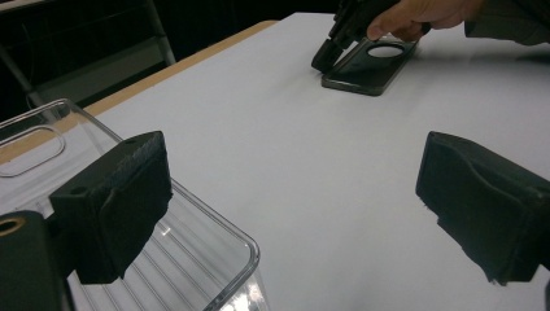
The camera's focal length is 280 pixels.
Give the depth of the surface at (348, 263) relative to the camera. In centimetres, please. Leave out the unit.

17.6

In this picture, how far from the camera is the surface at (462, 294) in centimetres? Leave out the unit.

15.4

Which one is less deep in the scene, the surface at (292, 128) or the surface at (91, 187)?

surface at (91, 187)

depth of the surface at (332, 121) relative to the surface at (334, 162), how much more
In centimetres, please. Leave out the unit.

5.0

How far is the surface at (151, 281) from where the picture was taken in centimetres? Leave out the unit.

18.2

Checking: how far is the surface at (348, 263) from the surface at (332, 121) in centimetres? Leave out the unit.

16.3

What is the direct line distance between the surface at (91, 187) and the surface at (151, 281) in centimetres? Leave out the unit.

14.7

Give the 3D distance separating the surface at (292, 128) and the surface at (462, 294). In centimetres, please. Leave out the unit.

19.7

